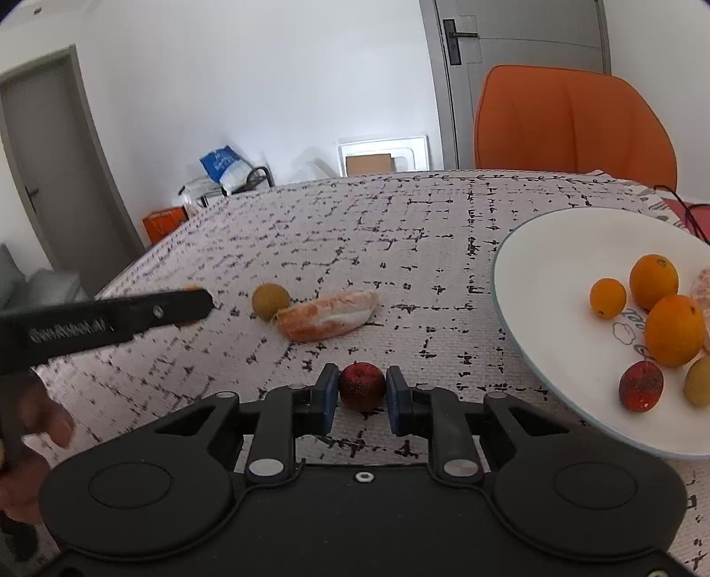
<question>Please tell me whether the dark red fruit @ column 362, row 385 or the orange chair @ column 573, row 120 is farther from the camera.</question>
<answer>the orange chair</answer>
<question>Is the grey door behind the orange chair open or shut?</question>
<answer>Shut</answer>
<question>Find the real distance, not the image one, between the orange chair @ column 573, row 120 and the dark red fruit @ column 362, row 385.</question>
<answer>Just about 71.3 centimetres.</answer>
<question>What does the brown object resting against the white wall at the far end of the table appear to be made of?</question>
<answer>It appears to be made of cardboard.</answer>
<question>For this image, determine the depth of the point at column 202, row 54.</question>
<answer>Around 140.2 centimetres.</answer>
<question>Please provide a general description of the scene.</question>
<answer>A black gripper holds a small, round, dark red object above a table with a black-and-white patterned surface. Several fruit-like items lie on the table and on a white plate to the right, while part of a hand and another black device are visible on the left. An orange chair, white walls and grey doors appear in the background.</answer>
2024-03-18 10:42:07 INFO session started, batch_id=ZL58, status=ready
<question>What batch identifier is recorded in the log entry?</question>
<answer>ZL58</answer>
<question>Which sits in front relative to the camera, the point at column 266, row 20 or the point at column 558, row 347?</question>
<answer>The point at column 558, row 347 is in front.</answer>
